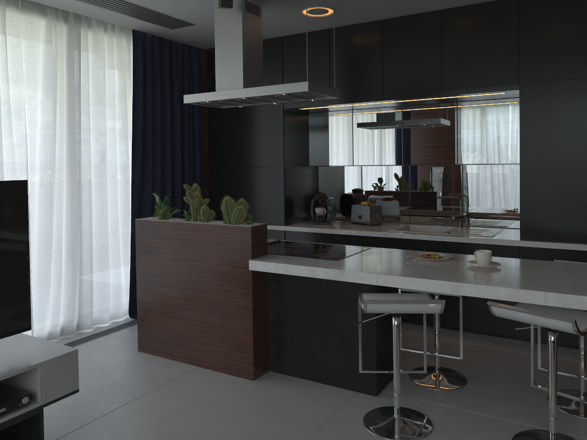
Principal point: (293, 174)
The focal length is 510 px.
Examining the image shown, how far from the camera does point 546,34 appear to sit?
142 inches

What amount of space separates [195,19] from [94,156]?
143 centimetres

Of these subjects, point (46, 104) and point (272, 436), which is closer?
point (272, 436)

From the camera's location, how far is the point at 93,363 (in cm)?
346

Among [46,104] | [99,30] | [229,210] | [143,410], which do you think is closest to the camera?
[143,410]

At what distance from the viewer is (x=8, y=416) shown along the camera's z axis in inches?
81.5

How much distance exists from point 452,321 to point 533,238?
2.98 feet

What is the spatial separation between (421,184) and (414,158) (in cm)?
31

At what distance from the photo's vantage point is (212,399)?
9.57ft

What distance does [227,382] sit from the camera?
3.13 metres

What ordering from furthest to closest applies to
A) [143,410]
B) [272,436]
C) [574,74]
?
1. [574,74]
2. [143,410]
3. [272,436]

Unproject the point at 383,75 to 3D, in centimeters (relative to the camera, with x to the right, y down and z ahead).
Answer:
(76, -84, 425)

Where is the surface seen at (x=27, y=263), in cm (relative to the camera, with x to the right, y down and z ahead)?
(-124, 41, 235)

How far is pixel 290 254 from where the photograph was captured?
3.28 m

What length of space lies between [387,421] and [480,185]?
255 cm

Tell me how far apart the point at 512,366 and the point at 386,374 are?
921mm

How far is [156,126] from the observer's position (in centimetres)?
473

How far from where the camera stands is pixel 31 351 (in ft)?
7.62

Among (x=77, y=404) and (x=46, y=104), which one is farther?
(x=46, y=104)

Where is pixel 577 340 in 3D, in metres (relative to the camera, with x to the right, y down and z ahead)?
(2.00, 1.16, 3.56)

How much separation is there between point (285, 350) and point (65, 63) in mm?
2792

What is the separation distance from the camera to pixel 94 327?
166 inches

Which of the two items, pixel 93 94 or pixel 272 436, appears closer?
pixel 272 436
